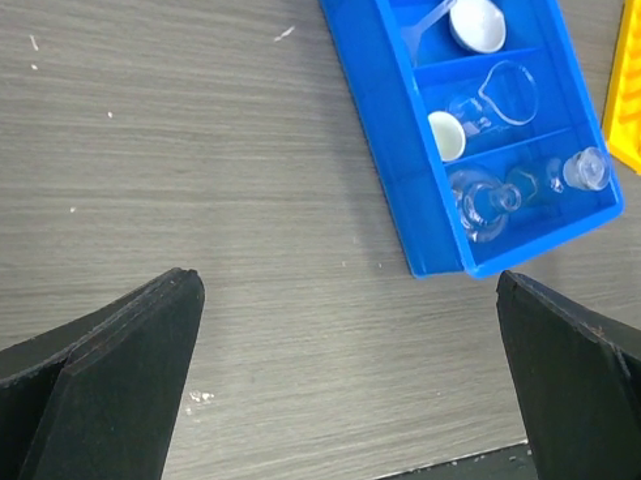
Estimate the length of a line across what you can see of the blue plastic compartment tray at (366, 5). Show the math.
Physical size ≈ 20.7 cm
Edge pixels: (356, 105), (566, 34)
Size in the image = √((566 - 356)² + (105 - 34)²) = 222 px
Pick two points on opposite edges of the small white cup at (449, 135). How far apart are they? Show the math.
Physical size ≈ 4.3 cm
Edge pixels: (441, 112), (457, 159)
Size in the image = √((457 - 441)² + (159 - 112)²) = 50 px
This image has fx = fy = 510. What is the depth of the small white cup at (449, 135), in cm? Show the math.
Depth = focal length × physical size / size in the image = 510 × 4.3 / 50 = 43.9 cm
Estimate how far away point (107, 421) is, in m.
0.093
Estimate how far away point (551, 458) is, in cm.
11.1
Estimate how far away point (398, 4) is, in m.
0.488
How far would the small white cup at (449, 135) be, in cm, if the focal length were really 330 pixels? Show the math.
Depth = focal length × physical size / size in the image = 330 × 4.3 / 50 = 28.4 cm
